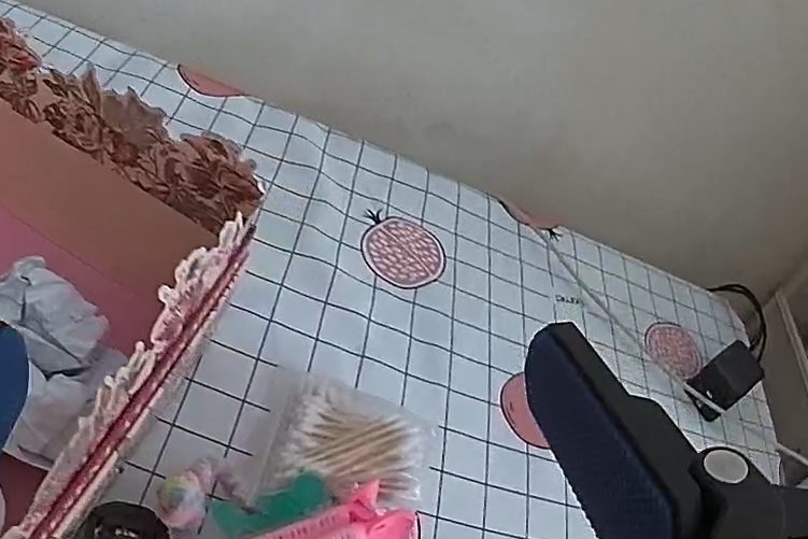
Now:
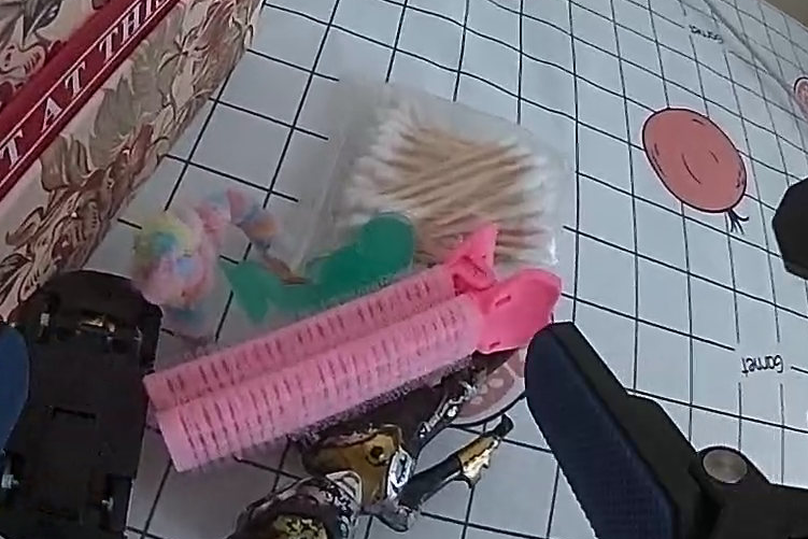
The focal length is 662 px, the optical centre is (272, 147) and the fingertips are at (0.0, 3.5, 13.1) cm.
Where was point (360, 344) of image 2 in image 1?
out of view
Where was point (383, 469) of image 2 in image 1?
out of view
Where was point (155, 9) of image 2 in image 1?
[177, 356]
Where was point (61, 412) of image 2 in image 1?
out of view
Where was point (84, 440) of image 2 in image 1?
out of view
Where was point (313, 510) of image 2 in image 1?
out of view
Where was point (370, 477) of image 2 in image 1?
out of view
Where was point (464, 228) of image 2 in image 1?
[359, 478]
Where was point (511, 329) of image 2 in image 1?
out of view
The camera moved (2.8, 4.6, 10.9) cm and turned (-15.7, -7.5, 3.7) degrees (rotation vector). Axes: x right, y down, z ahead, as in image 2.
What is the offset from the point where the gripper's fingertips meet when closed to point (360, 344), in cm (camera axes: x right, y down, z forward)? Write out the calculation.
Same point in image 1: out of view, so can't triangulate
Depth: about 15.0 cm
Right of the camera: about 2.1 cm
Down from the camera: about 4.6 cm
Offset = (right, down, depth) - fingertips = (2.1, 4.6, 15.0) - (0.0, 3.5, 13.1) = (2.1, 1.1, 1.9) cm
Between the fingers? no
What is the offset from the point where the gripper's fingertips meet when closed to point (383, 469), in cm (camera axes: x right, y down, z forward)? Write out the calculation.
Same point in image 1: out of view, so can't triangulate
Depth: about 14.7 cm
Right of the camera: about 2.7 cm
Down from the camera: about 7.9 cm
Offset = (right, down, depth) - fingertips = (2.7, 7.9, 14.7) - (0.0, 3.5, 13.1) = (2.7, 4.4, 1.6) cm
Between the fingers? no
